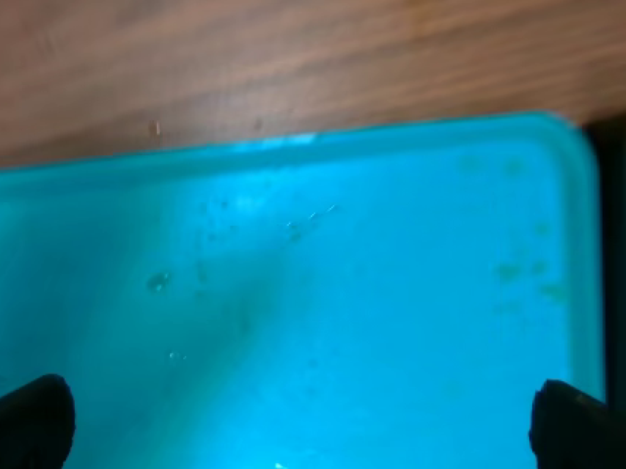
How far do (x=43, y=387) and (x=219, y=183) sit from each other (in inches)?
7.34

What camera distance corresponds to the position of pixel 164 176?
252mm

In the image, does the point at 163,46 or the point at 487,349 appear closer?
the point at 163,46

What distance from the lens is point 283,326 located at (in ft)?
0.922

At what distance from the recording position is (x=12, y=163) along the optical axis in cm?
23.6

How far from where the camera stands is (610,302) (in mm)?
331

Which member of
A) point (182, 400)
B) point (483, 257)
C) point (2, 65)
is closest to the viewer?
point (2, 65)

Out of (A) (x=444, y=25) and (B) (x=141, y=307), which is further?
(A) (x=444, y=25)

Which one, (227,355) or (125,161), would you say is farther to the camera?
(227,355)

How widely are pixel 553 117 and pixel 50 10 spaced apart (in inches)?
11.67

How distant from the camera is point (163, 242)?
0.845ft

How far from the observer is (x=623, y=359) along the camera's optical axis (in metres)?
0.328

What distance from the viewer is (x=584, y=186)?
1.045 feet

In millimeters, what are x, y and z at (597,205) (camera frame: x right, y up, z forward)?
(196, 20, 329)

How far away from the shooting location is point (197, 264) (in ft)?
0.866

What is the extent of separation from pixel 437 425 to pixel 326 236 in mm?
149

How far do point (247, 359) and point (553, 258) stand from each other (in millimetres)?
219

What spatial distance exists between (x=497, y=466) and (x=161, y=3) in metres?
0.363

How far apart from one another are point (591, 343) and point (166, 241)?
0.953 feet

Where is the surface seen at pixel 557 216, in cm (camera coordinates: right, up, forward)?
(16.8, 1.3, 32.8)

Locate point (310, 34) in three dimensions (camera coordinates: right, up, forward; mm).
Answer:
(-2, 114, 272)

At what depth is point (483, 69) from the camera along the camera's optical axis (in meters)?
0.305

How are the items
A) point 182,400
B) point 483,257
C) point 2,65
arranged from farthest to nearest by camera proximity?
point 483,257
point 182,400
point 2,65
